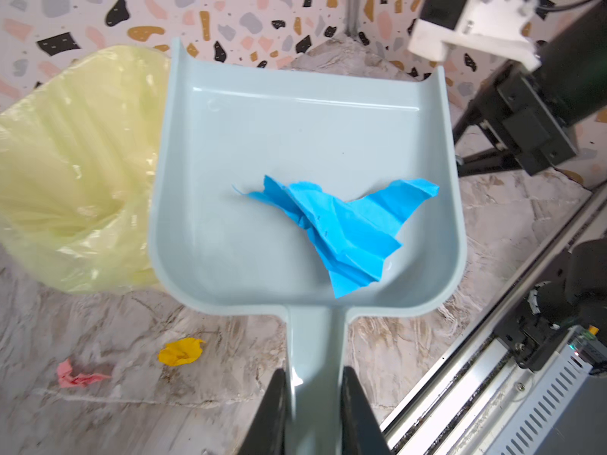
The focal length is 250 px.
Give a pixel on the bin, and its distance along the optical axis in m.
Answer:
(58,177), 0.310 m

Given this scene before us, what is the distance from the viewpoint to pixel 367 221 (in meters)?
0.114

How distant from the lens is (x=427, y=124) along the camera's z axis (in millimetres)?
133

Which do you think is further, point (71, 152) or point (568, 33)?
point (71, 152)

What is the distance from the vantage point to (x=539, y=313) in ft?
1.235

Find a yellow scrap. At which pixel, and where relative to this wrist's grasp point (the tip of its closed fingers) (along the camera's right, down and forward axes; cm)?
[180, 351], offset (-19.7, 12.9, 31.1)

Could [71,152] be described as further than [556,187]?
No

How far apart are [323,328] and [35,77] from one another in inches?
26.05

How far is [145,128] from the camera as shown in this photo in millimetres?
375

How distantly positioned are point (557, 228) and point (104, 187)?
0.743 metres

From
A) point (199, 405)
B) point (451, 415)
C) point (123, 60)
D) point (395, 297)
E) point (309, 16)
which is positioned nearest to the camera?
point (395, 297)

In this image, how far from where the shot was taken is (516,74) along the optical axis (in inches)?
6.41

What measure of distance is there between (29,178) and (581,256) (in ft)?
2.108

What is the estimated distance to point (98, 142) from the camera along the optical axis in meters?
0.347

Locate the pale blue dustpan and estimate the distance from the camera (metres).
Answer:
[267,158], 0.128 metres

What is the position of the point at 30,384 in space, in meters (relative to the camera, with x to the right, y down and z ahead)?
(-0.431, 0.232, 0.406)

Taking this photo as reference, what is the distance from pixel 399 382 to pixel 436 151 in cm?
35.3

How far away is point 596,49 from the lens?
154 millimetres

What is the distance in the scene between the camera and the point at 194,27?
1.856 feet

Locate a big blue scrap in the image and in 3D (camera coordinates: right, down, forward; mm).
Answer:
[345,224], at (18, -1, 112)

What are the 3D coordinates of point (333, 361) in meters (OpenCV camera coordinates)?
(0.010, 0.041, 0.082)
